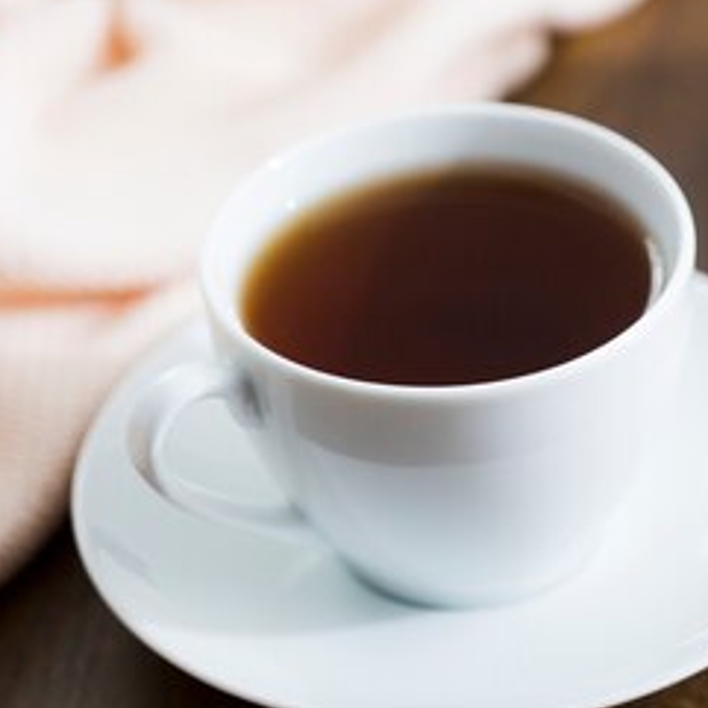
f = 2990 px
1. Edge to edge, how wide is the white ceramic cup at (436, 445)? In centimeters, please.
9 cm
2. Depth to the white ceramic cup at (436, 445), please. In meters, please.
0.54 m
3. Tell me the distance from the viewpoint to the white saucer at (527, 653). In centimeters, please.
56 cm
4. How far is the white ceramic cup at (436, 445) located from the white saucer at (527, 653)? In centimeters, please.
5 cm
